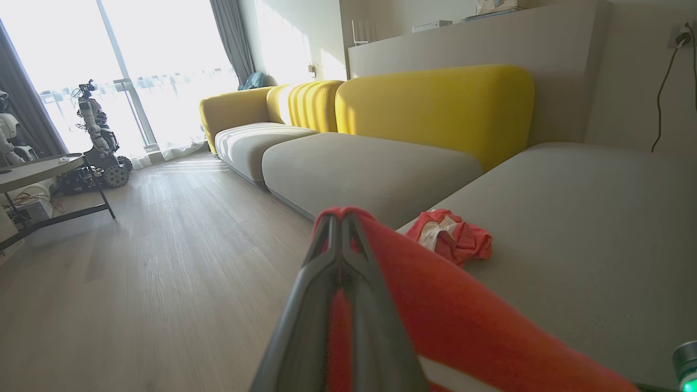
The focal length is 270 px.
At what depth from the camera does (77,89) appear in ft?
7.64

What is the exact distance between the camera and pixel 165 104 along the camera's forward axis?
3.20 meters

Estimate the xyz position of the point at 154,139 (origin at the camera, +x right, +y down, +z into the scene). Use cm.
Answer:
(-235.2, -60.0, 321.2)

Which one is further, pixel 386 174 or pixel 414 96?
pixel 414 96

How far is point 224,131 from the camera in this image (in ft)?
8.65

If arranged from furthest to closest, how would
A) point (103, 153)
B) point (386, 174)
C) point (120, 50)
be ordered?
point (120, 50), point (103, 153), point (386, 174)

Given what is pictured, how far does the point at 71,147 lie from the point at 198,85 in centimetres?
150.7

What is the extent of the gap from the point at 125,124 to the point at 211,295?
3.05 metres

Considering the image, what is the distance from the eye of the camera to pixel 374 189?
3.009 feet

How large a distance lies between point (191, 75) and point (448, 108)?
3.37m

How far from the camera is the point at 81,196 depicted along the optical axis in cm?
238.4

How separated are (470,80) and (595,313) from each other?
968 millimetres

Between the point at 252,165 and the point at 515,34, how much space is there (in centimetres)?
163.2

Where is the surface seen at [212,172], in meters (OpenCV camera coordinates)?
(-1.291, -0.151, 2.550)

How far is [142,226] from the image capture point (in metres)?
1.68

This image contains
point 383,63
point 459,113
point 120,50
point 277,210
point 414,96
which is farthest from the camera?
point 120,50

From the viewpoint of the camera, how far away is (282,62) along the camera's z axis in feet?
9.83

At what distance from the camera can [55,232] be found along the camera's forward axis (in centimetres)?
175.2

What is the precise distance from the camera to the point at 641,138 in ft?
3.49

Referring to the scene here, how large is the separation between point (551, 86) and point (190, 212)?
6.975 feet

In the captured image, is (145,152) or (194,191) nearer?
(194,191)

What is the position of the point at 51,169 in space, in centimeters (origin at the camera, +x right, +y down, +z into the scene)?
(-167.5, -10.8, 143.1)

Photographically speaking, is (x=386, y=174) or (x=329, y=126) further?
(x=329, y=126)
